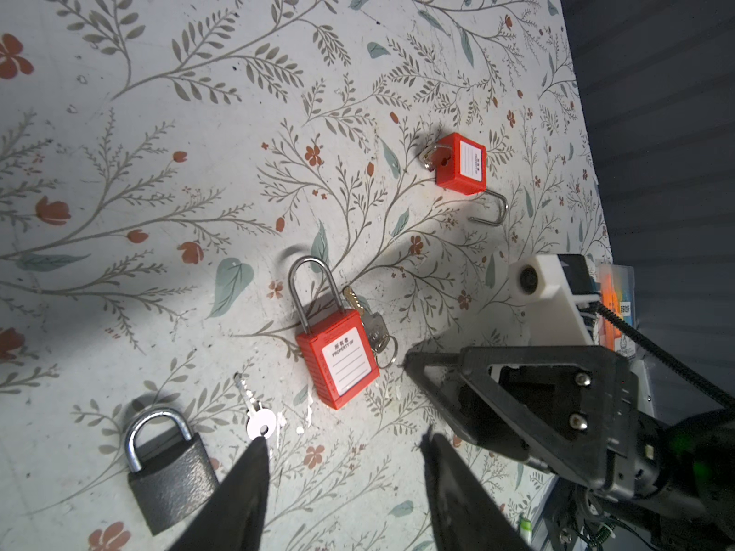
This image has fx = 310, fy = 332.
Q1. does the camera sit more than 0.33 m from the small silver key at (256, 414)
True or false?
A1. false

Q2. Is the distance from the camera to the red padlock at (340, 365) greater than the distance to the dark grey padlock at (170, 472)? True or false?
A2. true

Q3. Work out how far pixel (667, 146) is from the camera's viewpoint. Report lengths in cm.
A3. Pixel (667, 146) sits about 48.1 cm away.

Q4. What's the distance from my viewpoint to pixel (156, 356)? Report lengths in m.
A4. Its depth is about 0.146 m.

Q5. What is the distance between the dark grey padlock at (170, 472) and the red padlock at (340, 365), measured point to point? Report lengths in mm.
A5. That's roughly 96 mm.

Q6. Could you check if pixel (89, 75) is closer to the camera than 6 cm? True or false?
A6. false

